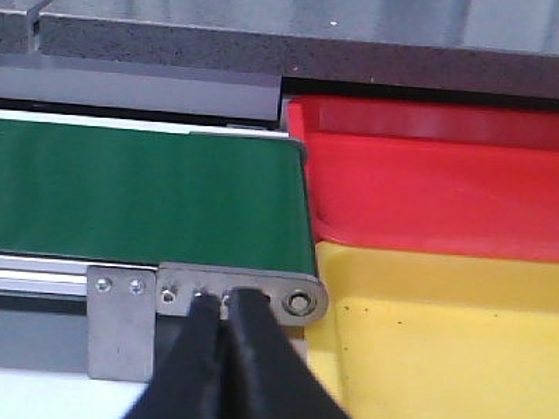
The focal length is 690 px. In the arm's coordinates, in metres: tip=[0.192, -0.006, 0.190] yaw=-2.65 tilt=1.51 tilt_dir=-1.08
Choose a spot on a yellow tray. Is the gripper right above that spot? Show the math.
Yellow tray: pixel (516, 380)
Where the gripper would land: below the image
Gap right in the image ~ 0.150 m
Gap up in the image ~ 0.191 m
Image right, in the arm's axes = (cos(yaw), sin(yaw)) = (cos(-2.65), sin(-2.65)) = (-0.882, -0.472)
Image up, in the arm's axes = (-sin(yaw), cos(yaw)) = (0.472, -0.882)
Move = gap right * image right + gap up * image up = 0.150 * (-0.882, -0.472) + 0.191 * (0.472, -0.882) = (-0.042, -0.239) m
Goal = tip + move = (0.192, -0.006) + (-0.042, -0.239) = (0.150, -0.245) m
Distance to move = sqrt((-0.042)**2 + (-0.239)**2) = 0.243 m
Lined up (within 0.02 m)? 0.243 >= 0.02, so no
